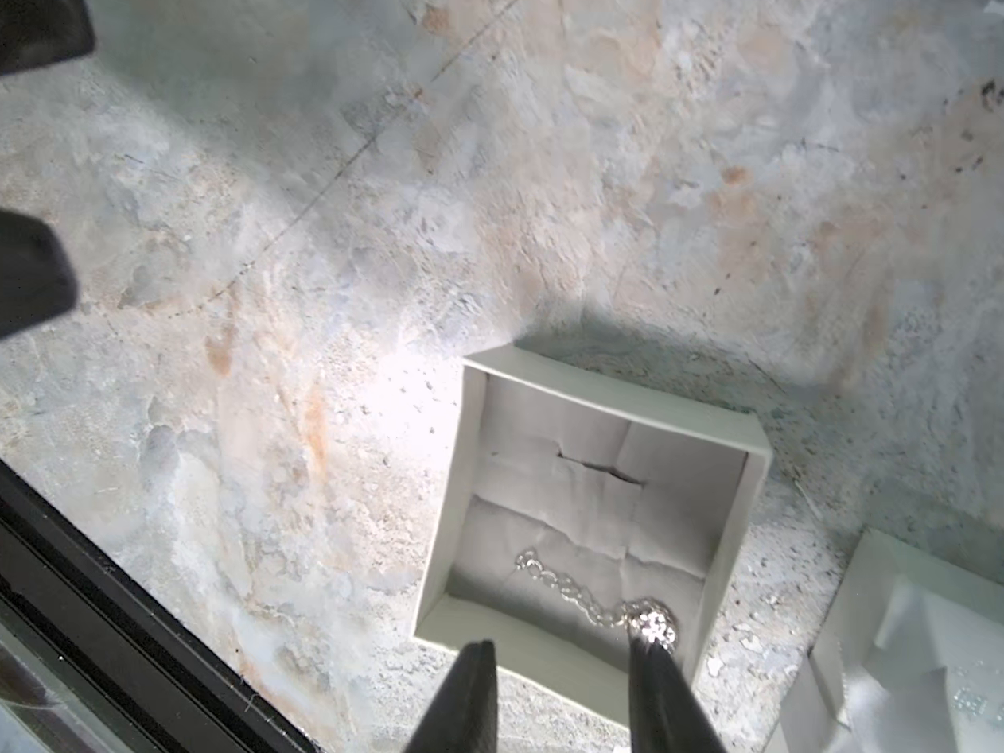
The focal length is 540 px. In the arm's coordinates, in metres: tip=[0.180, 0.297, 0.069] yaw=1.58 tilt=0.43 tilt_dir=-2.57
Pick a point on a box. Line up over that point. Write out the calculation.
Box: pixel (614, 475)
Where the gripper would land: (605, 533)
Error right in the image ≈ 0.002 m
Error up in the image ≈ 0.016 m
Image right, in the arm's axes = (cos(yaw), sin(yaw)) = (cos(1.58), sin(1.58)) = (-0.009, 1.000)
Image up, in the arm's axes = (-sin(yaw), cos(yaw)) = (-1.000, -0.009)
Move = error right · image right + error up · image up = 0.002 · (-0.009, 1.000) + 0.016 · (-1.000, -0.009) = (-0.016, 0.002) m
New position = tip + move = (0.180, 0.297) + (-0.016, 0.002) = (0.164, 0.299) m
Length of the move = √((-0.016)² + 0.002²) = 0.016 m
Already lined up (within 0.02 m)? 0.016 < 0.02, so yes
